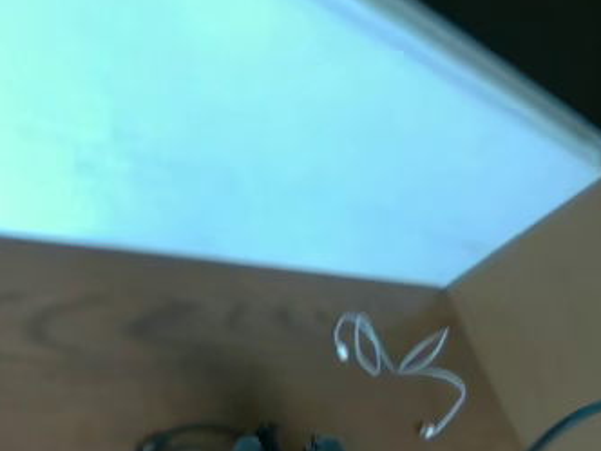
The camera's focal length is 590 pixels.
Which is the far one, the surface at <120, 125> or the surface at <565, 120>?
the surface at <565, 120>
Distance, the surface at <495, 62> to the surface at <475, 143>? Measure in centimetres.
about 10.3 cm
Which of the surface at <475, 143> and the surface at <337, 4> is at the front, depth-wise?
the surface at <337, 4>
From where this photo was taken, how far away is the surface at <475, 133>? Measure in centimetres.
about 73.4 cm
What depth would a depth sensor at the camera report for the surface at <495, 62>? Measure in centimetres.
about 70.0 cm
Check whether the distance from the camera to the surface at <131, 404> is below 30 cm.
no
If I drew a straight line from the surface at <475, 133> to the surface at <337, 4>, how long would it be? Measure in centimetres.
about 30.4 cm
